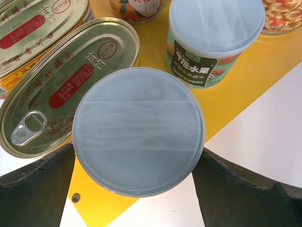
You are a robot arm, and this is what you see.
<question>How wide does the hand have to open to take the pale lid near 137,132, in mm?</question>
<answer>75 mm.</answer>
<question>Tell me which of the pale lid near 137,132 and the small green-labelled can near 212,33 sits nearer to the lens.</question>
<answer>The pale lid.</answer>
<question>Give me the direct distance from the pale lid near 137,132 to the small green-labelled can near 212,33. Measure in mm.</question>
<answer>89 mm.</answer>
